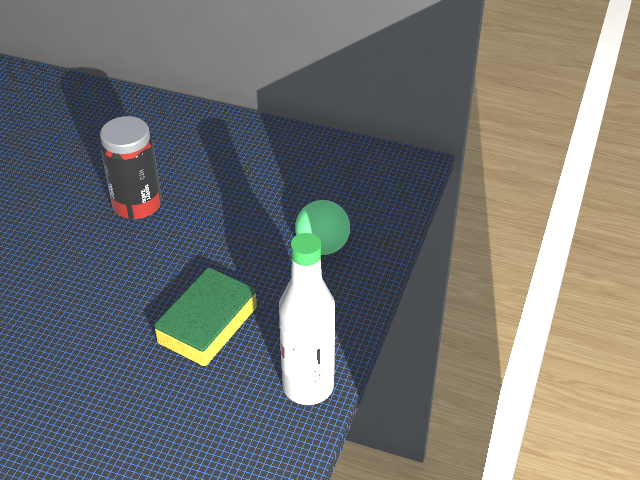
Measured point to point, the sponge at x=206, y=316 and the bottle at x=307, y=326 are 0.2 m apart.
Measured from the camera, the point at x=222, y=293 is 1.2 m away.
Between the point at x=247, y=313 and the bottle at x=307, y=326, the one lying at greater depth is the point at x=247, y=313.
The sponge at x=206, y=316 appears at a camera distance of 1.2 m.
As far as I can tell, the ball at x=324, y=224 is 1.3 m from the camera.
